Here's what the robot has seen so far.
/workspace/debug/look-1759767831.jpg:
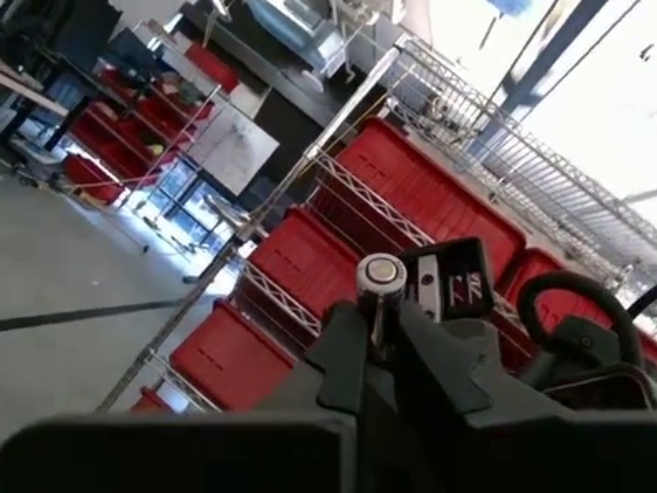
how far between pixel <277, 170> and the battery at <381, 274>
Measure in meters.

4.42

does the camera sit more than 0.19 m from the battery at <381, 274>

No.

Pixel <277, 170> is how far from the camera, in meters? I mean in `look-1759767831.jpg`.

4.42

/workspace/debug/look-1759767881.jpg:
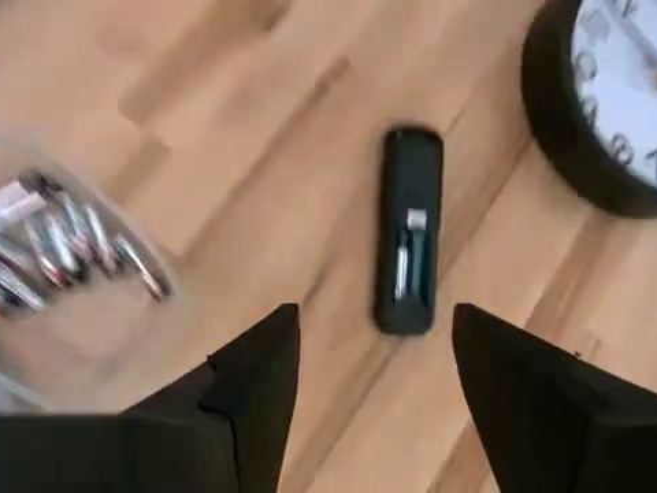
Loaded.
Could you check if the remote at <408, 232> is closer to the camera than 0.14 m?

No.

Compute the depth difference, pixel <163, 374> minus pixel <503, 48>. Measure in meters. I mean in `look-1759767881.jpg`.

-0.10

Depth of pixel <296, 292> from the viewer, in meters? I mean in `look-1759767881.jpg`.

0.32

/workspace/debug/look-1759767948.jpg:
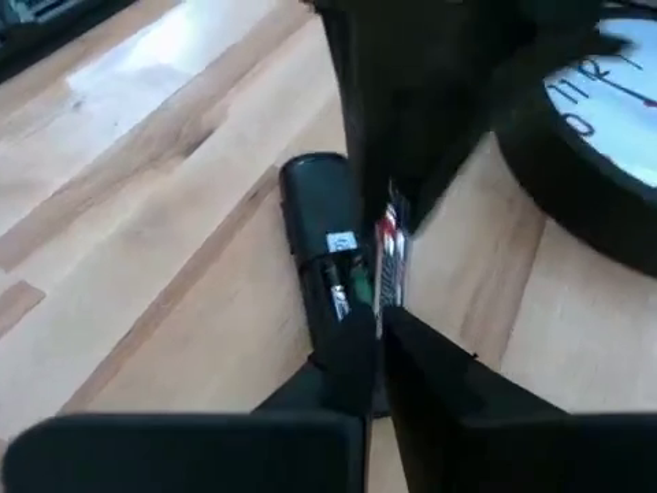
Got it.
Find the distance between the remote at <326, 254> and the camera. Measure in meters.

0.20

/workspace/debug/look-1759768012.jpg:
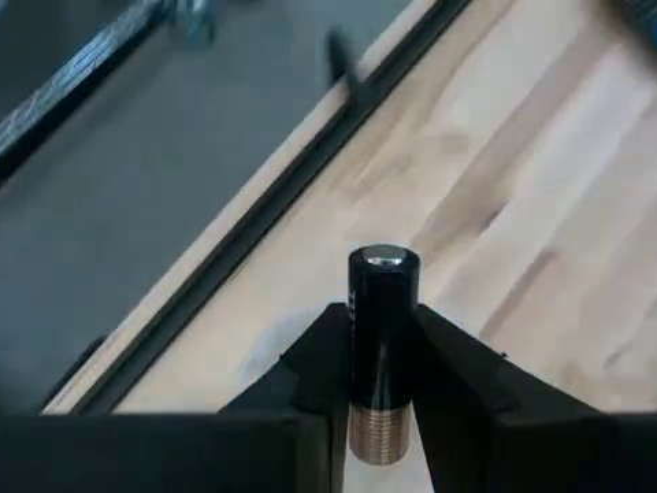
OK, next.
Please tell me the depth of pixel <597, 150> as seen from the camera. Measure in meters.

0.37

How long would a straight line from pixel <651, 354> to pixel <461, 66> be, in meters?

0.29

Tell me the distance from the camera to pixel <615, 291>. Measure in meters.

0.35

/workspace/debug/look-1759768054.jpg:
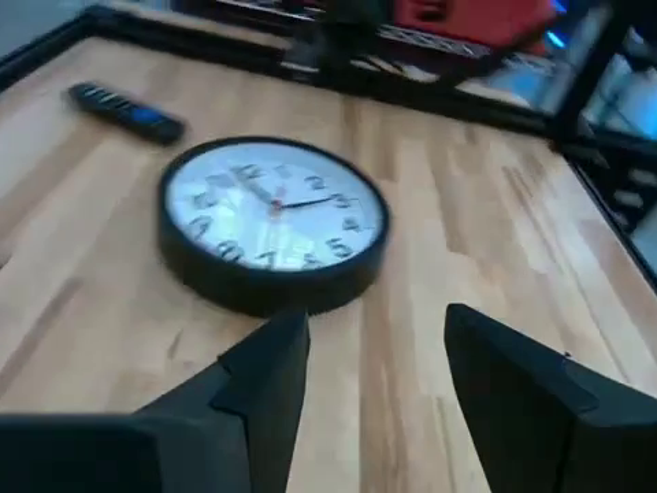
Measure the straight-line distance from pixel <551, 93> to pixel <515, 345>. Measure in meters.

0.77

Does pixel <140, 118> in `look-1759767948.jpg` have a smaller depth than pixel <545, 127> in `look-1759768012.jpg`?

Yes.

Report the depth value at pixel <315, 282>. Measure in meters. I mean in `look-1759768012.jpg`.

0.39

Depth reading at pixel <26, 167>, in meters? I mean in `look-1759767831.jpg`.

3.90

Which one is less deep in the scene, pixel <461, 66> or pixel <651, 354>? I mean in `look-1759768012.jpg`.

pixel <651, 354>

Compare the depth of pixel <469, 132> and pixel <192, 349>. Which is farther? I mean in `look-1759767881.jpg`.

pixel <469, 132>

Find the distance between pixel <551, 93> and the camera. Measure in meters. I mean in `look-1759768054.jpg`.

0.72

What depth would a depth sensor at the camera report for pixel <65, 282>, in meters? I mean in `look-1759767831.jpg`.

2.83

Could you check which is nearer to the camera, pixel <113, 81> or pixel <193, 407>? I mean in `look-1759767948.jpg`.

pixel <193, 407>

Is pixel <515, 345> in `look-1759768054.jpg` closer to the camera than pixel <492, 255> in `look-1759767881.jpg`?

Yes.

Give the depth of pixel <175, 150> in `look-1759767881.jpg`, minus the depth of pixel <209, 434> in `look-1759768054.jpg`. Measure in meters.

0.28

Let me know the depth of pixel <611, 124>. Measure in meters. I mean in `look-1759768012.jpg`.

0.37

